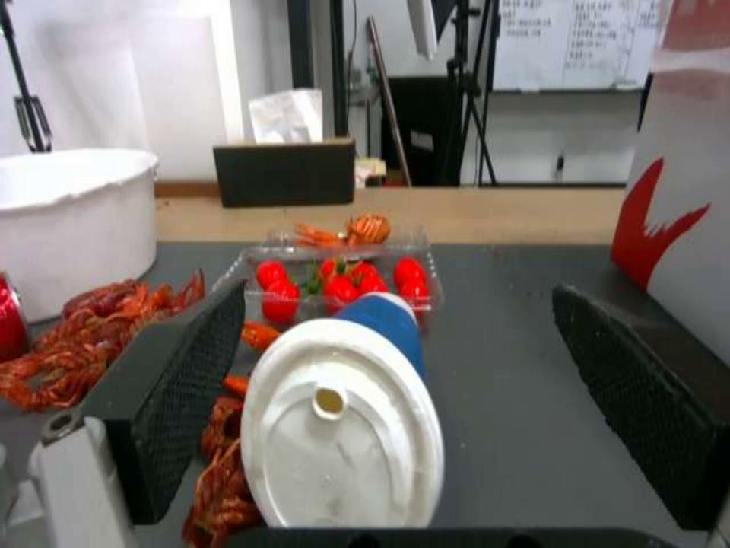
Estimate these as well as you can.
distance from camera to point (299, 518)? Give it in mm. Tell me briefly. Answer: The camera is separated from point (299, 518) by 153 mm.
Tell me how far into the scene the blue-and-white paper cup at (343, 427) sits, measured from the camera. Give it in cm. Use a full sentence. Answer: The blue-and-white paper cup at (343, 427) sits 14.6 cm from the camera.
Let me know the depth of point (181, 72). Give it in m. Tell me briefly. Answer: From the lens, point (181, 72) is about 0.639 m away.
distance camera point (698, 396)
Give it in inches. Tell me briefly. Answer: In camera coordinates, point (698, 396) has a depth of 2.8 in.
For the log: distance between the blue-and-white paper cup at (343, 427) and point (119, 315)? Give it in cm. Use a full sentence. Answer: A straight line from the blue-and-white paper cup at (343, 427) to point (119, 315) would be 25.2 cm long.
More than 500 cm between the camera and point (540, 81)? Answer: Nope
